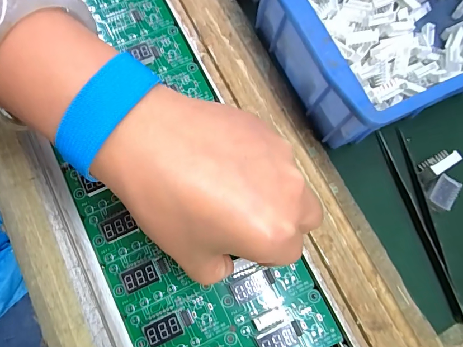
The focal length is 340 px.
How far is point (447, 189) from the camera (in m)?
0.227
